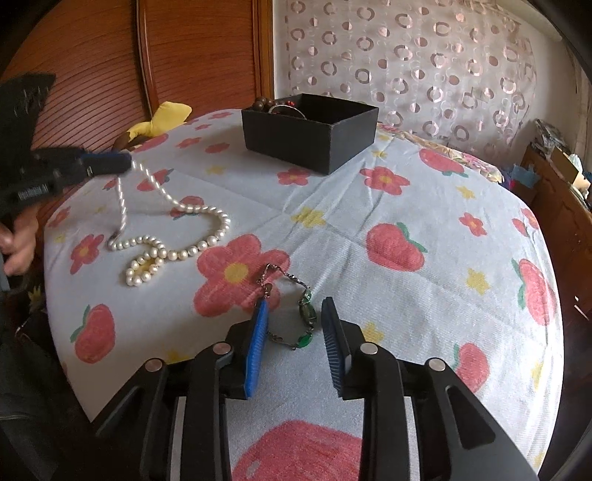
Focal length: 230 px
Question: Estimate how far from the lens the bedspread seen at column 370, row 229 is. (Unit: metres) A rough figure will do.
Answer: roughly 0.17 metres

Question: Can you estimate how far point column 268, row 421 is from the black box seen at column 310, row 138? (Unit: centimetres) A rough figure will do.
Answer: roughly 23 centimetres

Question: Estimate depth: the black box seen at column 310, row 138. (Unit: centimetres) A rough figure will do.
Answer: roughly 21 centimetres

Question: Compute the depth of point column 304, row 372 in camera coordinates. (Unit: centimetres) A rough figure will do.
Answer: roughly 11 centimetres

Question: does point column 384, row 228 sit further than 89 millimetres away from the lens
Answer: yes

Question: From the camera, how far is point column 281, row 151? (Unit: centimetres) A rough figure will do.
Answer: roughly 24 centimetres

